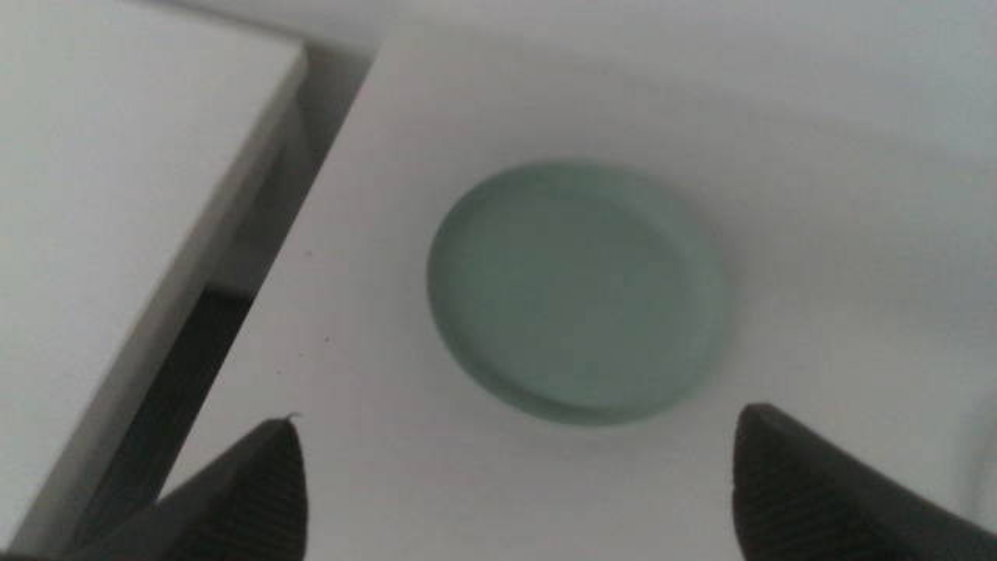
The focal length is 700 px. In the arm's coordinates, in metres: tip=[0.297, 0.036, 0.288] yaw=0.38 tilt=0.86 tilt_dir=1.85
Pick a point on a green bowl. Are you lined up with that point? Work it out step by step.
Green bowl: pixel (580, 298)
Where the gripper would land, going straight down: below the image
Gap right in the image ≈ 0.075 m
Gap up in the image ≈ 0.165 m
Image right, in the arm's axes = (cos(yaw), sin(yaw)) = (cos(0.38), sin(0.38)) = (0.929, 0.371)
Image up, in the arm's axes = (-sin(yaw), cos(yaw)) = (-0.371, 0.929)
Move = gap right · image right + gap up · image up = 0.075 · (0.929, 0.371) + 0.165 · (-0.371, 0.929) = (0.008, 0.181) m
New position = tip + move = (0.297, 0.036) + (0.008, 0.181) = (0.305, 0.217) m
Distance to move = √(0.008² + 0.181²) = 0.181 m
Lined up (within 0.02 m)? 0.181 ≥ 0.02, so no
